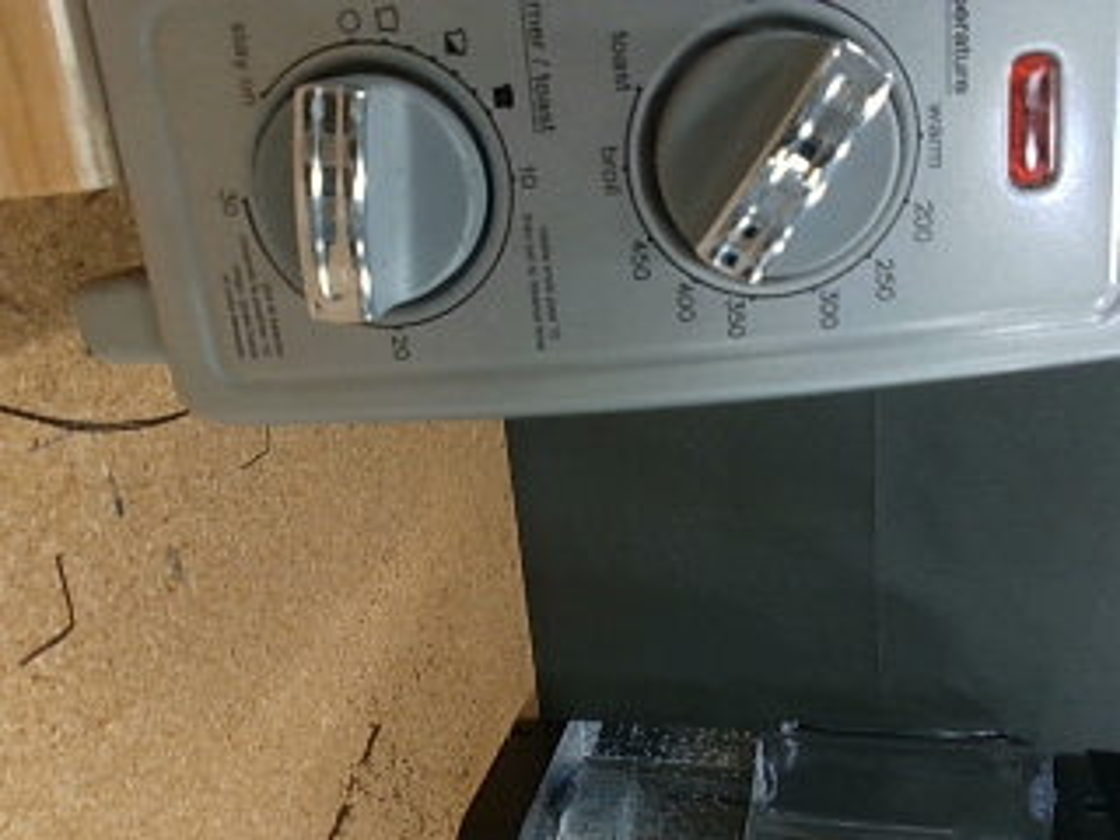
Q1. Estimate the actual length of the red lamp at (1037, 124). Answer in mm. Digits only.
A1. 19

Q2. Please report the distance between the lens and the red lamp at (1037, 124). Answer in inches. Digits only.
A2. 6.2

